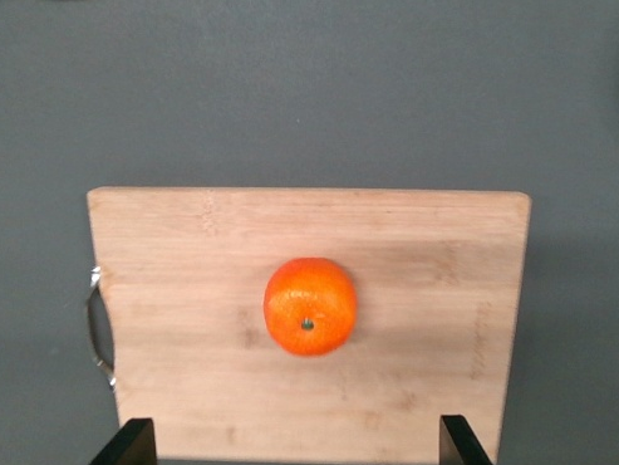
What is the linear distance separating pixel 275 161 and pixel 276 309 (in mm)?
114

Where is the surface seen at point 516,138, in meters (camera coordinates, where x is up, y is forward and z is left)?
(0.069, 0.357, -0.153)

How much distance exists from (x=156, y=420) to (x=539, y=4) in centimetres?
44.3

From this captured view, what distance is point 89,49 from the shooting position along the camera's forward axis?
1.190 ft

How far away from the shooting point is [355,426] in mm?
408

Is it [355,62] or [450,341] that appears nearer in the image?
[355,62]

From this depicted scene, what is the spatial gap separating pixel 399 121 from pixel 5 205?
31.4 centimetres

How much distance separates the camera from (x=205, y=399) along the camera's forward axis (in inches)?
16.27

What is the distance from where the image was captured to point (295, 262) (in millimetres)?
361

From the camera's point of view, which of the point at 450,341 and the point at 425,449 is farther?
the point at 425,449

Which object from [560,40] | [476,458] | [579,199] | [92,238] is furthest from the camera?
[92,238]

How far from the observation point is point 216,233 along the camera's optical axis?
0.377 metres

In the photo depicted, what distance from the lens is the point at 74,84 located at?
0.369m

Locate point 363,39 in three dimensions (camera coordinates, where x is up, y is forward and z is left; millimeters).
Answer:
(135, 350, -38)

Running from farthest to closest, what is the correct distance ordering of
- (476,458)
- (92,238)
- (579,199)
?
(92,238) → (579,199) → (476,458)

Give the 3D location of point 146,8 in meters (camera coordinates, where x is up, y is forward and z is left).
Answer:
(0.156, 0.354, 0.114)

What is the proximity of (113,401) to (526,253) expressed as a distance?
37.5 cm

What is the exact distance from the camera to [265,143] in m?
0.370

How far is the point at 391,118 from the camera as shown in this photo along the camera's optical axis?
360 millimetres

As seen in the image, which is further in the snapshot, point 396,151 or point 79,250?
point 79,250

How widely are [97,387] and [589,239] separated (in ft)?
1.414

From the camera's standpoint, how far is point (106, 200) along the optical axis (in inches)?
14.79

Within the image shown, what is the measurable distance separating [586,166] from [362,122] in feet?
0.565
